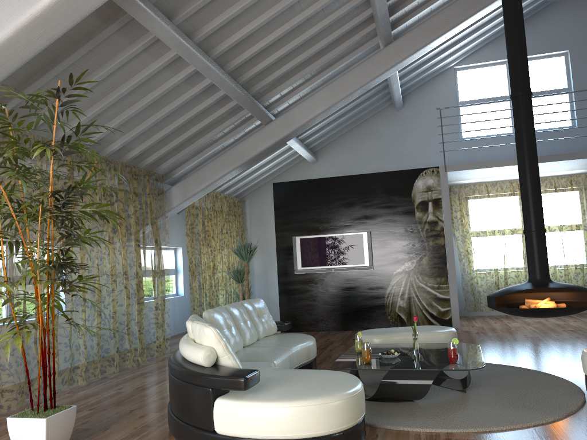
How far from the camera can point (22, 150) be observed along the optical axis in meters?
3.28

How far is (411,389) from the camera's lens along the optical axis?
3929mm

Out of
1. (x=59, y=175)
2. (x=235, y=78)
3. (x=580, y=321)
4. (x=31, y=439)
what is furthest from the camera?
(x=580, y=321)

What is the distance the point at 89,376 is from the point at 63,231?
8.56ft

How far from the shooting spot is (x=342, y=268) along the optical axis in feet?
27.9

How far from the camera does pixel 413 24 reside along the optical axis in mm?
7483

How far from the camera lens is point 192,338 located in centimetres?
379

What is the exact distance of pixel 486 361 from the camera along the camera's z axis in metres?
5.44

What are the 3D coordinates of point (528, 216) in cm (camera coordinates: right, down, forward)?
(272, -4, 589)

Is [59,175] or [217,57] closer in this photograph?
[59,175]

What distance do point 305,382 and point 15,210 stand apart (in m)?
2.38

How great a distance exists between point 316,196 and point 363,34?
288 centimetres

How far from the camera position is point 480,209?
14637 mm

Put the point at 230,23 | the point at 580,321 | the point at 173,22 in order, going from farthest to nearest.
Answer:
the point at 580,321 > the point at 230,23 > the point at 173,22

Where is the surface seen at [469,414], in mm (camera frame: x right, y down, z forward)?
(1248, 1378, 3599)

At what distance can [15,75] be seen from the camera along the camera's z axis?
4378 millimetres

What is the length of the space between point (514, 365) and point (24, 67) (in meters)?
5.38

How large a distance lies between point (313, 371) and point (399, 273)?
495 centimetres

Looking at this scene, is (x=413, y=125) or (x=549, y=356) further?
(x=413, y=125)

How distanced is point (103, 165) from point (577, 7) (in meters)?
12.0

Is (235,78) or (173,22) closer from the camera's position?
(173,22)

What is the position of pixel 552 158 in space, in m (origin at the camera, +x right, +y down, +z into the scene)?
(3.99, -0.95, 7.83)

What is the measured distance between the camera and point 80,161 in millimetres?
3506
